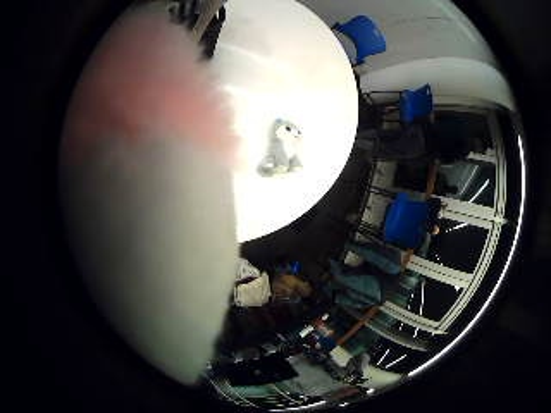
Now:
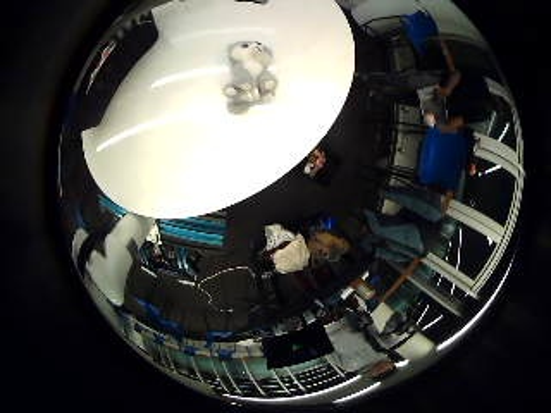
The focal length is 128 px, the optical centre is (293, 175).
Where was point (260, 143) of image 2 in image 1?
[273, 202]
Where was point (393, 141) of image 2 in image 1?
[364, 200]
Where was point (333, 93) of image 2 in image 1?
[330, 173]
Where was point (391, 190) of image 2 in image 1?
[356, 243]
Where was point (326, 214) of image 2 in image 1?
[292, 258]
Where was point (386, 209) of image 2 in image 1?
[348, 260]
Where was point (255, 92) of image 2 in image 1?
[285, 169]
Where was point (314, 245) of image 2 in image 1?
[277, 284]
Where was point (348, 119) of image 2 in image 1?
hidden
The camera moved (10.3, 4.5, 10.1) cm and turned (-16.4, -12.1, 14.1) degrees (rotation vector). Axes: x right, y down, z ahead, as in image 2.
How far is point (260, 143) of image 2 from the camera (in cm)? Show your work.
In image 1: (273, 202)
Lens distortion: small
Corrected for the turn = (273, 202) rotated by (16.4, 12.1, -14.1) degrees = (303, 166)
Shift in x = 303 − 260 = 43 px
Pixels from centre = 303 − 293 = 10 px
Depth = (focal length × move right − pixels from centre × move ahead) ÷ shift = (128 × 10.3 − 10 × 10.1) ÷ 43 = (1318.4 − 101) ÷ 43 = 1217.4 ÷ 43 = 28.3 cm
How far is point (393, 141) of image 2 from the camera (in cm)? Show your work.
In image 1: (364, 200)
Lens distortion: too large to triangulate
Depth ≈ 160.4 cm
